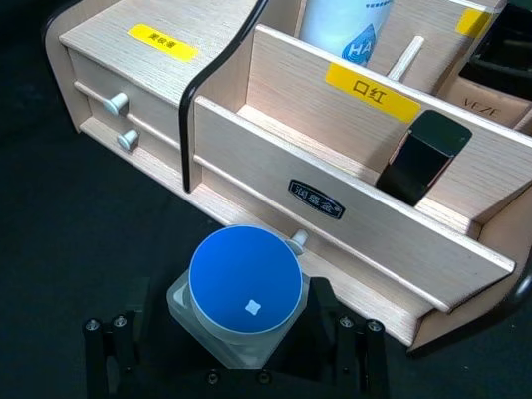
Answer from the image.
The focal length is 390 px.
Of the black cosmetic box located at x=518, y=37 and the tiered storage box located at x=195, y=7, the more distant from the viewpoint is the tiered storage box.
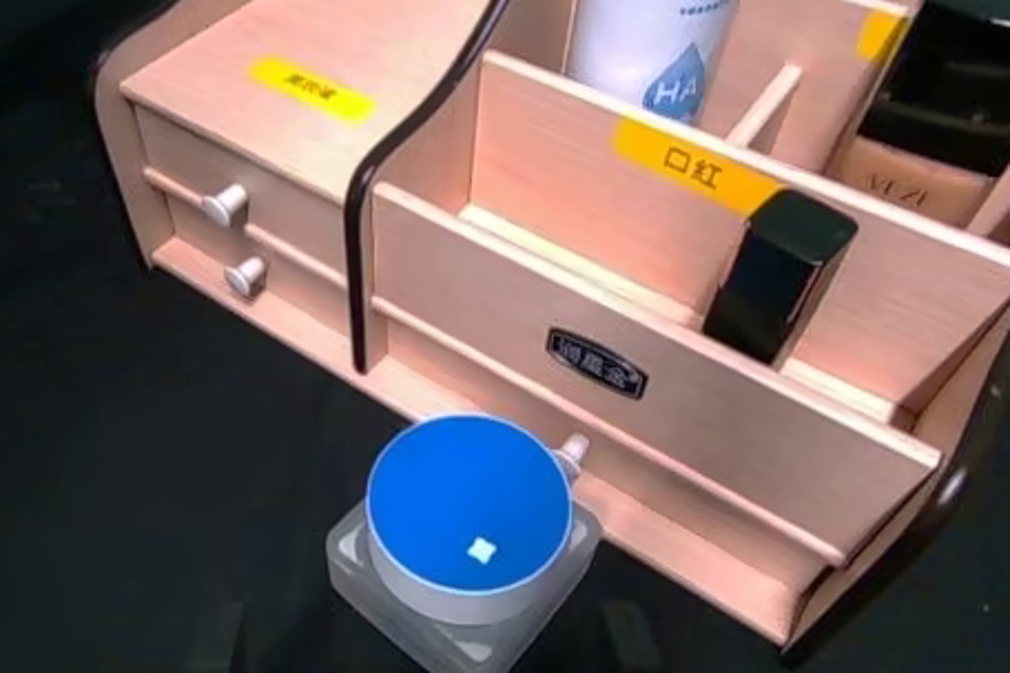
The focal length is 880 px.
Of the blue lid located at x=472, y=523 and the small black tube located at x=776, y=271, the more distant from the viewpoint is the blue lid.
